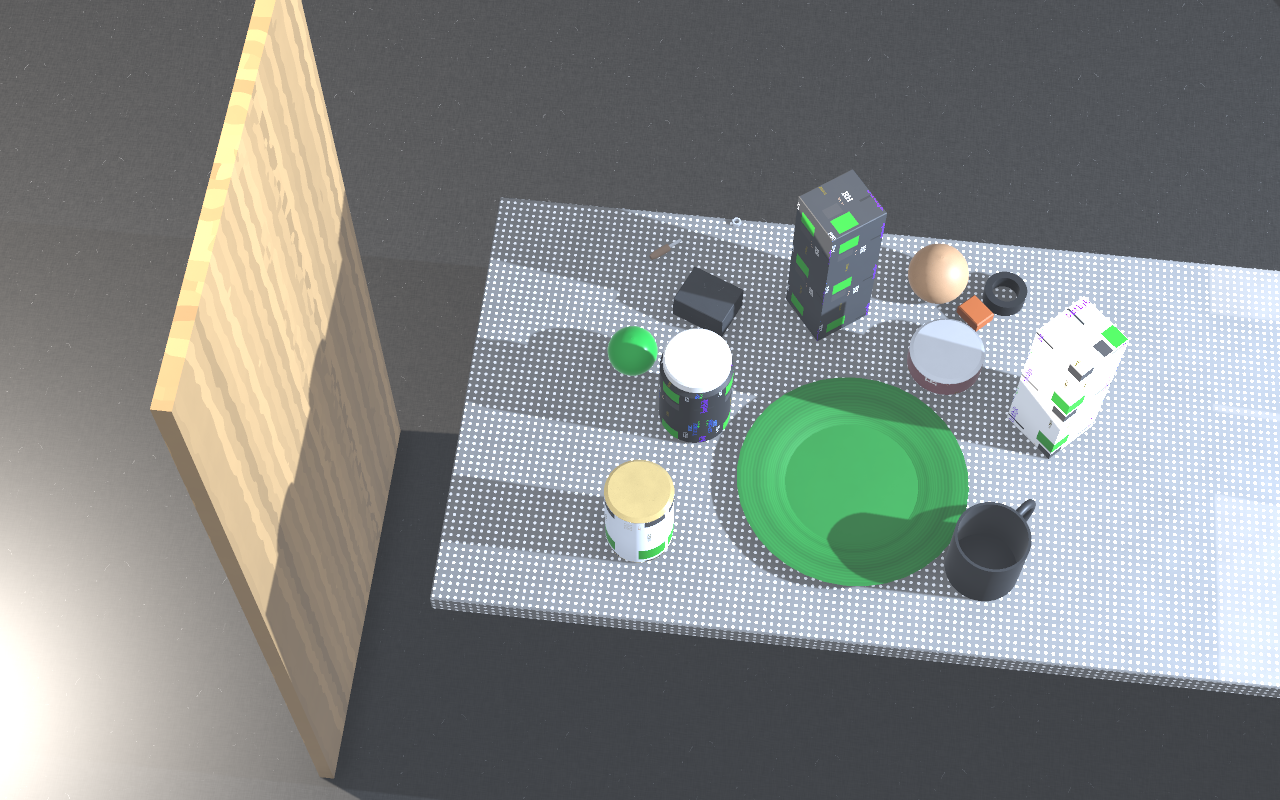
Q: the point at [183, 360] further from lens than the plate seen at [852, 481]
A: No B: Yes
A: A
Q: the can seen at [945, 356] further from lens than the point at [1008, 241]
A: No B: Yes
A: A
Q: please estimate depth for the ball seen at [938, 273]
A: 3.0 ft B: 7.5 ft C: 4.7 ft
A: B
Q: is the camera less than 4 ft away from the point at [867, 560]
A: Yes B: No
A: B
